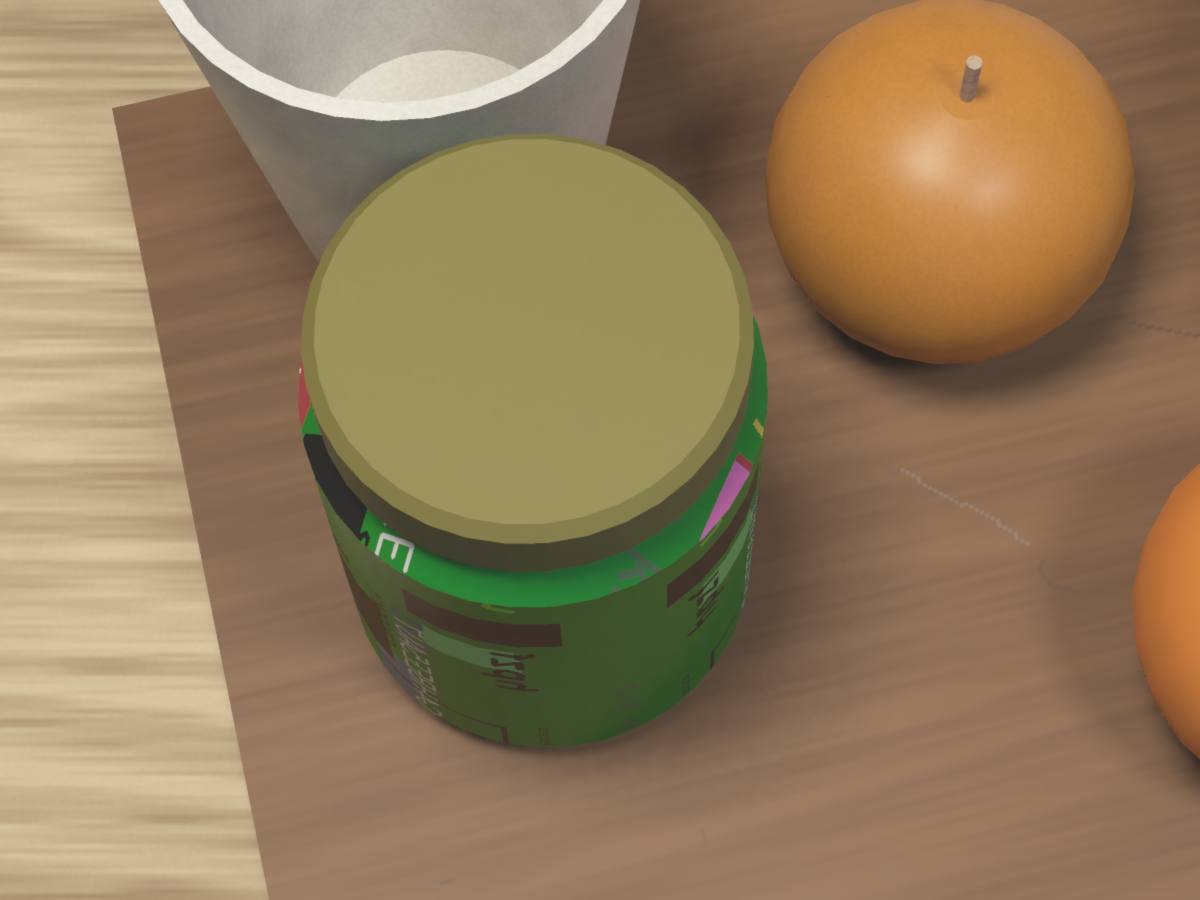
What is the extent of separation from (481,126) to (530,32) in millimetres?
87

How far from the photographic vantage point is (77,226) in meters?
0.468

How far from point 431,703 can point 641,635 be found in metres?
0.053

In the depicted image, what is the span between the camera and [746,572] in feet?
1.358

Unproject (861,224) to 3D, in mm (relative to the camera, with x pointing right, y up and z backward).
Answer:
(42, 36, -411)

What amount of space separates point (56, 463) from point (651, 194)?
5.63 inches

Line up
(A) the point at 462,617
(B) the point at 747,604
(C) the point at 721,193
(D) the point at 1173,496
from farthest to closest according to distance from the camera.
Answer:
(C) the point at 721,193
(B) the point at 747,604
(D) the point at 1173,496
(A) the point at 462,617

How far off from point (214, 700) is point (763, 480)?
0.333 ft

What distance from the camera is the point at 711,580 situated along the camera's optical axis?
382mm

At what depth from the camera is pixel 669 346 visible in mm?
350

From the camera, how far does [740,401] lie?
1.143 ft

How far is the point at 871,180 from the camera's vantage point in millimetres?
409

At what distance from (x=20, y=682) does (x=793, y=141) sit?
0.159 meters

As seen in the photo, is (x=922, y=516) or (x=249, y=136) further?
(x=922, y=516)

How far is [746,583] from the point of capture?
1.382ft

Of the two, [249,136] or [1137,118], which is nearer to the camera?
[249,136]

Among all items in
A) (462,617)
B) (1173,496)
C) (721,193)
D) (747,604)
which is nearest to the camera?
(462,617)

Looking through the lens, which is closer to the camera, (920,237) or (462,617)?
(462,617)

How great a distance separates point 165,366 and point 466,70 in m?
0.079

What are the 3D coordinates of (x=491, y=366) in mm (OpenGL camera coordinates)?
(-15, 11, -349)

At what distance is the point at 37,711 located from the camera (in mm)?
433

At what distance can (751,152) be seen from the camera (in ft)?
1.544

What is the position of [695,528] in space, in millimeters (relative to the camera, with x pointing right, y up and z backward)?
(13, -11, -359)
